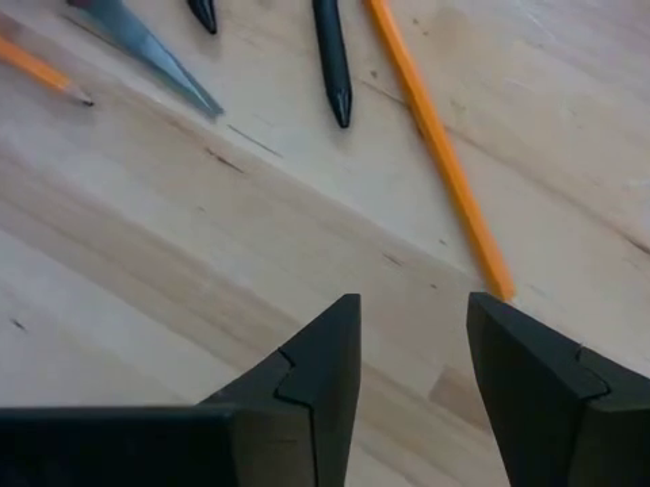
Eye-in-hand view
left-right and up-down from the gripper axis to the black pen at pixel (x=324, y=22) (inches; count right and up as positive) ... [-1.3, 3.0]
the black pen at pixel (x=324, y=22) along-axis offset from the jaw tips (inches) ... 3.6
the pencil at pixel (x=486, y=252) along-axis offset from the jaw tips (inches) ... 2.0
